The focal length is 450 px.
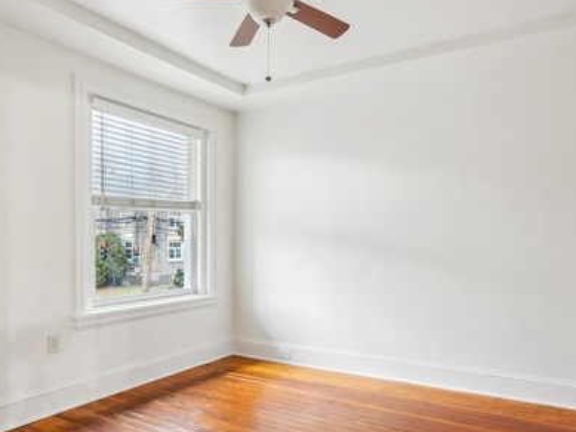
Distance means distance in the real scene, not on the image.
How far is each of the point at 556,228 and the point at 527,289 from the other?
1.57ft

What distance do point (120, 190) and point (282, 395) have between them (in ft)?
6.68

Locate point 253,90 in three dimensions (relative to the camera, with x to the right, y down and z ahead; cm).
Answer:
(-30, -113, 416)

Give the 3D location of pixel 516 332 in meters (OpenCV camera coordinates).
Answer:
(1.69, 0.86, 3.22)

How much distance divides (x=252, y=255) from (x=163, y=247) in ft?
2.92

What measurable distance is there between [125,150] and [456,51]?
8.62 feet

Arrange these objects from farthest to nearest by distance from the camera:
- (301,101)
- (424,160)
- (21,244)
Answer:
(301,101), (424,160), (21,244)

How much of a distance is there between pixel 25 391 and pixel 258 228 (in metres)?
2.34

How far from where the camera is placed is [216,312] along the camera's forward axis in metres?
4.48

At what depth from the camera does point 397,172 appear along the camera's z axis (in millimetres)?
3770

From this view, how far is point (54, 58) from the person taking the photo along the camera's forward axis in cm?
317

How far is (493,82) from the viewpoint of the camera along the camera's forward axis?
337 cm

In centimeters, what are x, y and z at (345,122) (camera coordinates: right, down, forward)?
(53, -84, 405)

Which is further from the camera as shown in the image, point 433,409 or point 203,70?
point 203,70

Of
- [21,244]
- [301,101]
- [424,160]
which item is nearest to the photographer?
[21,244]

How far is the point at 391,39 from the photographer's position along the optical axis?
315 cm

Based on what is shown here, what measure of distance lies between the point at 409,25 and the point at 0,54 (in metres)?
2.55

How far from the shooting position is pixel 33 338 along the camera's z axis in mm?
3011

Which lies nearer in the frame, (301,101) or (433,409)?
(433,409)

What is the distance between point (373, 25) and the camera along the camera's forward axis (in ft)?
9.76

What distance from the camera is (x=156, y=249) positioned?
4.05 meters

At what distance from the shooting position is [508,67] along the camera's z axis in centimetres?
331
